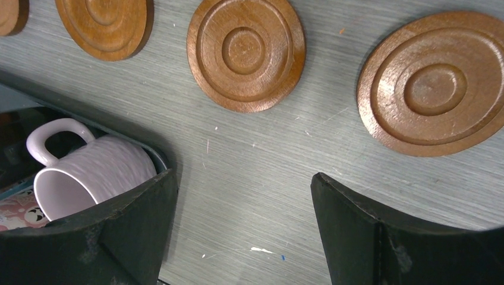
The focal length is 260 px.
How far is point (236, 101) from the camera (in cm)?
24.5
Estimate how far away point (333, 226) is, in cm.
11.1
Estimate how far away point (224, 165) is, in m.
0.290
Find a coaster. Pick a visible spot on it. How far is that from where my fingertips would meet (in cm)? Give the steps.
Where the fingertips would meet: pixel (243, 176), depth ≈ 14.9 cm
Coaster: pixel (431, 100), depth ≈ 20.0 cm
Forward = object depth − fingertip depth = 20.0 − 14.9 = 5.1 cm
Right of the fingertips ≈ 14.6 cm
Down from the fingertips ≈ -5.4 cm
Distance = √(forward² + right² + down²) = √(5.1² + 14.6² + (-5.4)²) = 16.4 cm
